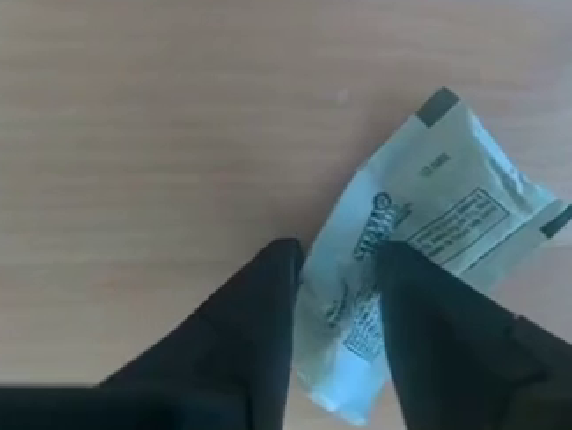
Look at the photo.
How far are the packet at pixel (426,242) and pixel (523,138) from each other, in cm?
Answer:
2.3 cm
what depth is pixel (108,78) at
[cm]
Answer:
8.4 cm
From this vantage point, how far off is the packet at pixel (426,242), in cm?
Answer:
9.5 cm
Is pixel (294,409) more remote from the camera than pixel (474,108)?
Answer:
yes
